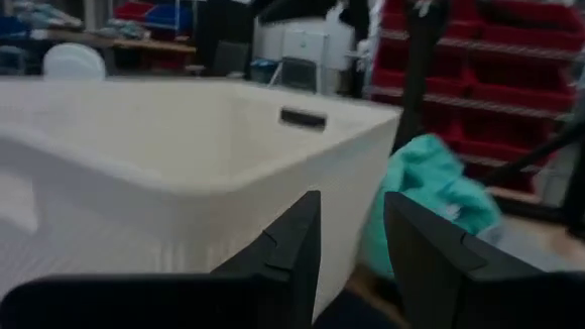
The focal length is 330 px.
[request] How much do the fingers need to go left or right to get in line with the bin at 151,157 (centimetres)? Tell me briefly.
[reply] Maybe 24 cm left.
